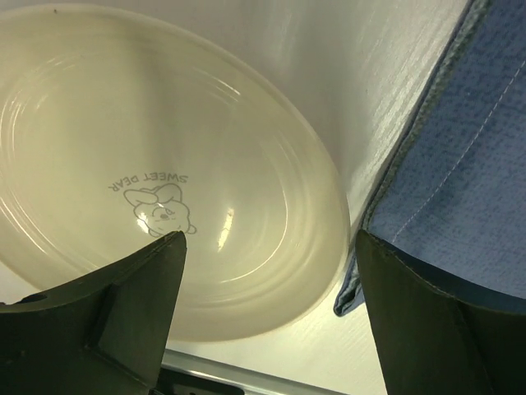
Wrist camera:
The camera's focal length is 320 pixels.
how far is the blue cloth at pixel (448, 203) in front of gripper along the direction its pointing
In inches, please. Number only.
0.5

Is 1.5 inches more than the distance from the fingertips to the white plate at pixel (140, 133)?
no

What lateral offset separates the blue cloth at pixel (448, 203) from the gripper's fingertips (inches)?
3.3 to the right

